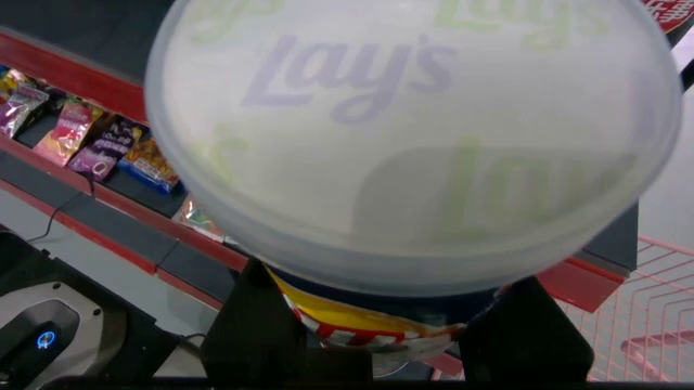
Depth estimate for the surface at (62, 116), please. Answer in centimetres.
88.6 cm
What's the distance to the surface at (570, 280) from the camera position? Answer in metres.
0.267 m
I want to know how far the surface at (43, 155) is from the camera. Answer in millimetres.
853 mm
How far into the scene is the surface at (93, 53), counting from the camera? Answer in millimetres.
392 mm
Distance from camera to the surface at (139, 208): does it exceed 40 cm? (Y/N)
Y
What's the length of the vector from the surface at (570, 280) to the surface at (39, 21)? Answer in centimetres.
62.7 cm
